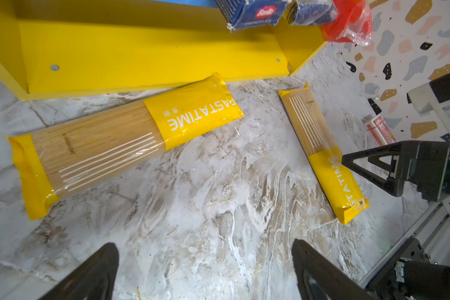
Can the hand, opened 10 centimeters, get around the yellow PASTATIME bag located at (196, 108)? Answer yes or no. -> Yes
The lengthwise yellow bag located at (71, 155) or the yellow PASTATIME bag located at (196, 108): which one is nearer the camera? -> lengthwise yellow bag
